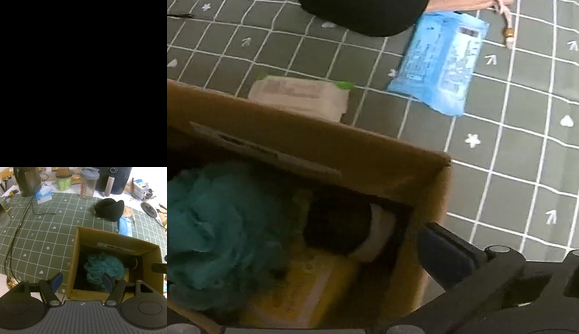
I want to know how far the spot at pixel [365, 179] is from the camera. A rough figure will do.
25 cm
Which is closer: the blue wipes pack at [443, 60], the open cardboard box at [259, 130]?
The open cardboard box
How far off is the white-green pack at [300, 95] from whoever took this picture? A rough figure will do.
38 cm
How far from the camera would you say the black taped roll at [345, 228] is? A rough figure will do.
27 cm
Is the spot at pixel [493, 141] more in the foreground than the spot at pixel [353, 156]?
No
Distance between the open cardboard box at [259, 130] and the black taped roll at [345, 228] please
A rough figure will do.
9 cm
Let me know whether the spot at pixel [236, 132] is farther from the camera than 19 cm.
Yes
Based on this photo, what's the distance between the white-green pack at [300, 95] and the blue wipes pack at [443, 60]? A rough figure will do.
15 cm
